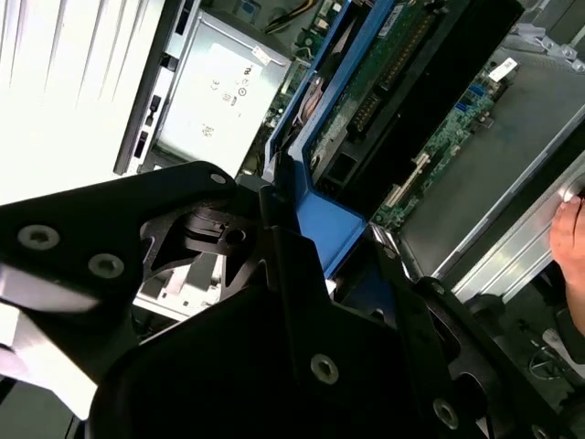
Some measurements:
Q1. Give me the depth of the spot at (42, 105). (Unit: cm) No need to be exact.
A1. 30

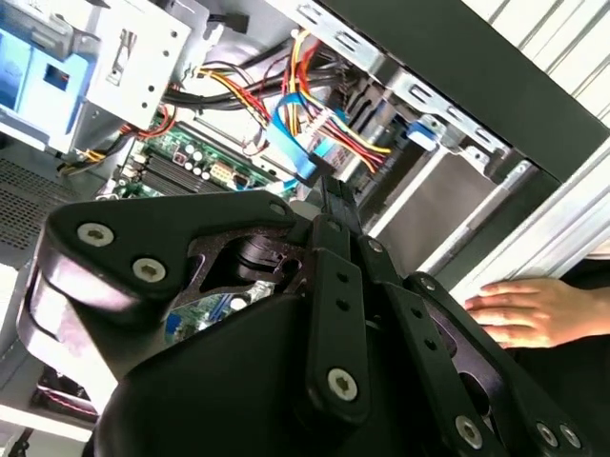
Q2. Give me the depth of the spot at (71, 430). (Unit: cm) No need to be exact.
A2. 33

